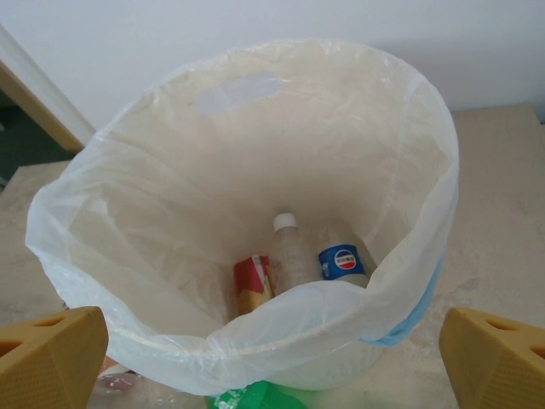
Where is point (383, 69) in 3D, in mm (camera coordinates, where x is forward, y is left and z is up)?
(249, -84, 99)

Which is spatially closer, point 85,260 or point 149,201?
point 85,260

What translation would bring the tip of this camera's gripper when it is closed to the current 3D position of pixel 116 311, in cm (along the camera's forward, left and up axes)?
(7.5, 7.9, -2.1)

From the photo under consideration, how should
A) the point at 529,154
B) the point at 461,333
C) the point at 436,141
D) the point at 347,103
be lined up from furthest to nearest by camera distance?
the point at 529,154
the point at 347,103
the point at 436,141
the point at 461,333

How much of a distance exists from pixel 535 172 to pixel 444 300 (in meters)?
0.245

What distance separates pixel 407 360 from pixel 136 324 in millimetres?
343

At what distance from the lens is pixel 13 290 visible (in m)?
0.602

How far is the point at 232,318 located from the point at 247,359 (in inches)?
11.40

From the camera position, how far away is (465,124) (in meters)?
0.565

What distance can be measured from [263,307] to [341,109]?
217 millimetres

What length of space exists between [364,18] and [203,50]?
10.18 inches

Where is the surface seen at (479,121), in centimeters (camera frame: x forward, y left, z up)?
(56.1, -35.2, 13.7)

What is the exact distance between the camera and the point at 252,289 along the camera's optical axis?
1.382 feet

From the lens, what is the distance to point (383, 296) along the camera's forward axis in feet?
0.483

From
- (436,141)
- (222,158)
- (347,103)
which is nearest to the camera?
(436,141)

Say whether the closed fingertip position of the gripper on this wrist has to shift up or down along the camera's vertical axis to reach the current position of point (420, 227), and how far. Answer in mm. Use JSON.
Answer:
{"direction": "up", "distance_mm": 22}

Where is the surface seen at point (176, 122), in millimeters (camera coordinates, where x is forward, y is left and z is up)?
(320, 90, 76)

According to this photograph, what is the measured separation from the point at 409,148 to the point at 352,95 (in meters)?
0.075

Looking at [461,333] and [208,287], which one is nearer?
[461,333]

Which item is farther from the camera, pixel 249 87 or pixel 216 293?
pixel 216 293

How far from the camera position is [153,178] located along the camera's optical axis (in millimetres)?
313

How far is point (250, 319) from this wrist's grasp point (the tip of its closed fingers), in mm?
72

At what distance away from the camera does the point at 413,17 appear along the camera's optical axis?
1.559 feet

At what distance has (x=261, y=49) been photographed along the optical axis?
300mm

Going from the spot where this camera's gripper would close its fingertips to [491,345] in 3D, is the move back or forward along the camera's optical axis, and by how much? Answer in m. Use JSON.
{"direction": "back", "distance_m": 0.021}

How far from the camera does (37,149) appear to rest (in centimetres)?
232.5

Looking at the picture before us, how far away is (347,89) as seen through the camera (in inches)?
11.57
